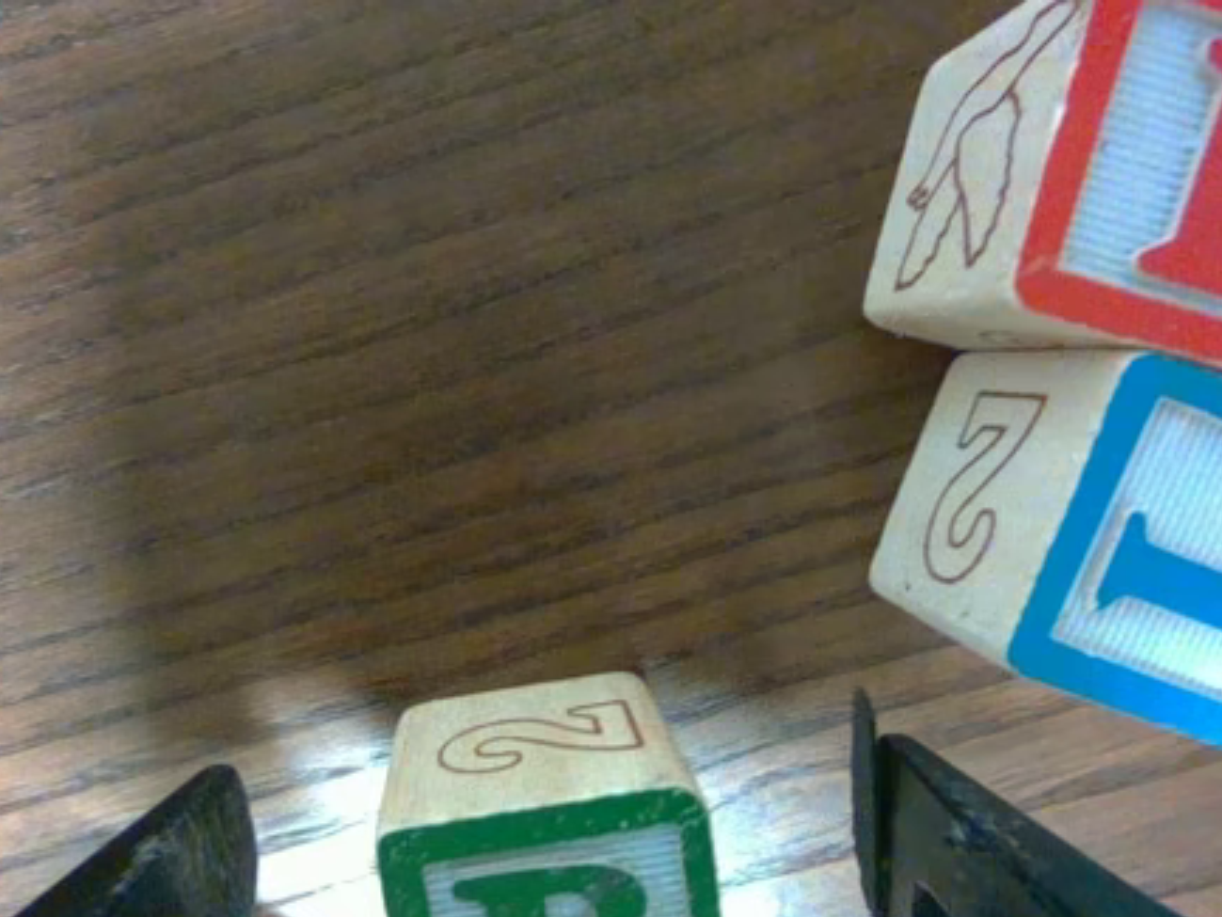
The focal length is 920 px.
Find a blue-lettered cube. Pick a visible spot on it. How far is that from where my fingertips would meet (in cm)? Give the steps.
Where the fingertips would meet: at (534, 840), depth ≈ 9.5 cm
Blue-lettered cube: at (1144, 534), depth ≈ 8.0 cm
Forward = object depth − fingertip depth = 8.0 − 9.5 = -1.5 cm
Right of the fingertips ≈ 5.4 cm
Down from the fingertips ≈ -3.2 cm
Total distance = √(forward² + right² + down²) = √((-1.5)² + 5.4² + (-3.2)²) = 6.5 cm
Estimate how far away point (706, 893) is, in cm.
8.2
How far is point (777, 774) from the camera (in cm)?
11.5
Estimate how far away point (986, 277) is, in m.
0.079
